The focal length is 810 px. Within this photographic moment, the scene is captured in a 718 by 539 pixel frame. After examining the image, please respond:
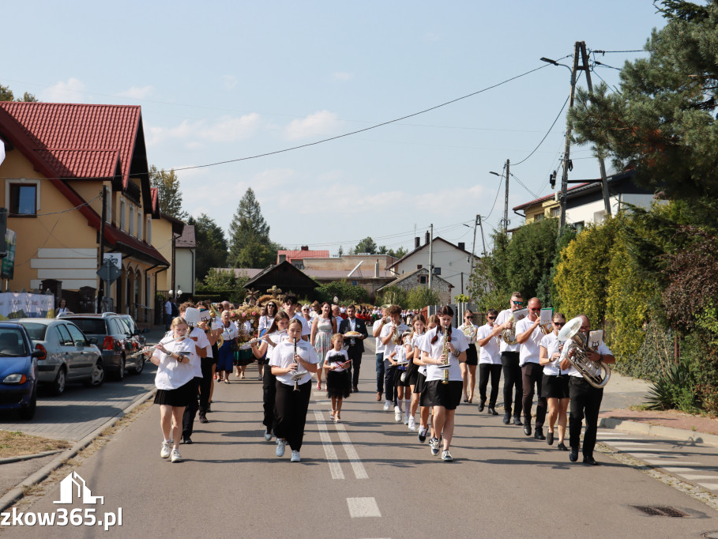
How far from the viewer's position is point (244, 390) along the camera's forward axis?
18.0 m

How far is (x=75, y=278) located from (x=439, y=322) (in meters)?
27.5

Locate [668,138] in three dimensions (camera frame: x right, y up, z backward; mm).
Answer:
(4929, 2081, -12966)

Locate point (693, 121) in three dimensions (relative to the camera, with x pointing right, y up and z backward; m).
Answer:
(5.00, 2.21, -12.19)

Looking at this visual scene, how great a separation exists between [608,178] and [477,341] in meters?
25.3

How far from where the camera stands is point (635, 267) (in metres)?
15.5

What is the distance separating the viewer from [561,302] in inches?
1003

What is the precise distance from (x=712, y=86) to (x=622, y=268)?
25.3ft

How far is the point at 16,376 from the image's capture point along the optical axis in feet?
40.8

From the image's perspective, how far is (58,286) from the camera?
2937cm

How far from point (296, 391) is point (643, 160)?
747 cm

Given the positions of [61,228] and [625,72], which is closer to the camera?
[625,72]

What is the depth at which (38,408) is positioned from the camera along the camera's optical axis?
13952 millimetres

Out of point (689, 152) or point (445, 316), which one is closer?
point (445, 316)

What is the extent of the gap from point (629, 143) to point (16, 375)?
33.9 ft

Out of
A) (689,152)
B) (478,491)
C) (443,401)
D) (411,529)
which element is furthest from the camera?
(689,152)

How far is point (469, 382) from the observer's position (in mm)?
17518

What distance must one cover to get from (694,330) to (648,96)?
4014 mm

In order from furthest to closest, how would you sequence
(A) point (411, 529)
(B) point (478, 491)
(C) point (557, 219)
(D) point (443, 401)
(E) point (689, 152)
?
1. (C) point (557, 219)
2. (E) point (689, 152)
3. (D) point (443, 401)
4. (B) point (478, 491)
5. (A) point (411, 529)

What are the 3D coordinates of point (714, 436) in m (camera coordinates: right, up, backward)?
(4.91, -2.31, -11.25)

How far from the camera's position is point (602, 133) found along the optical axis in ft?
43.4

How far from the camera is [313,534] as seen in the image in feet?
20.4

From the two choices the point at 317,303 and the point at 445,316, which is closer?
the point at 445,316
